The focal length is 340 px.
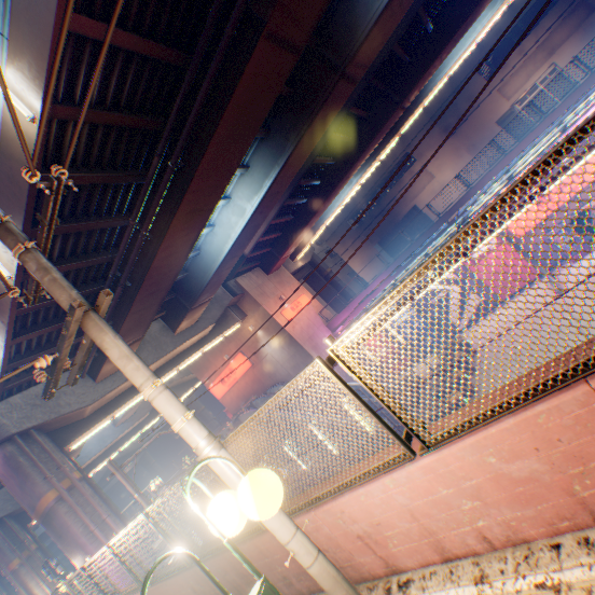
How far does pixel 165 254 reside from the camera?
40.2 feet

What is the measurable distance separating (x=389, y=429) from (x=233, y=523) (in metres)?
1.45

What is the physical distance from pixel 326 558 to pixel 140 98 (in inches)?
395

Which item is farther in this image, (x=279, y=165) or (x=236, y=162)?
(x=279, y=165)

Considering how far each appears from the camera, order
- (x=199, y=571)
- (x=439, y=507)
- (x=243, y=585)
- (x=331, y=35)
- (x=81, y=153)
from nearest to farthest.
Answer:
(x=439, y=507) < (x=243, y=585) < (x=199, y=571) < (x=81, y=153) < (x=331, y=35)

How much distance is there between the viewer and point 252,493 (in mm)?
2012

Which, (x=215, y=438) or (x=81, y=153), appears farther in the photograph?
(x=81, y=153)

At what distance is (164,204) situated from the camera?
35.5 ft

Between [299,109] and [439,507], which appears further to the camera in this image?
[299,109]

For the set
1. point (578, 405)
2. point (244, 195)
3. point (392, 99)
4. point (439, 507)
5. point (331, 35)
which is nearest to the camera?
point (578, 405)

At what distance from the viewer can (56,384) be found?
12.8ft

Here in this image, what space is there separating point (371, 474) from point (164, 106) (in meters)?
10.2

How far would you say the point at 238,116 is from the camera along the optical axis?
945cm

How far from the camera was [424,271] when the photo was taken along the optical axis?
240 centimetres

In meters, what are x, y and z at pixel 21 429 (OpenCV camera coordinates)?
(-11.38, 5.41, 13.87)

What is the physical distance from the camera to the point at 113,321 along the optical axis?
1428 cm

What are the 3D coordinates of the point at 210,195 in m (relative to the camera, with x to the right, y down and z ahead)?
(-2.95, -3.44, 11.56)

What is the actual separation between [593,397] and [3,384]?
58.1 ft

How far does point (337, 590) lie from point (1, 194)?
10.8m

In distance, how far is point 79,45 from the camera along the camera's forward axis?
6.81 metres

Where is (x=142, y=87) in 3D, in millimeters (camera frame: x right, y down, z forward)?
(-3805, -5145, 8350)

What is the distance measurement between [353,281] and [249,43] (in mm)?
47460

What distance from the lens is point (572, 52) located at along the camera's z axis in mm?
32805
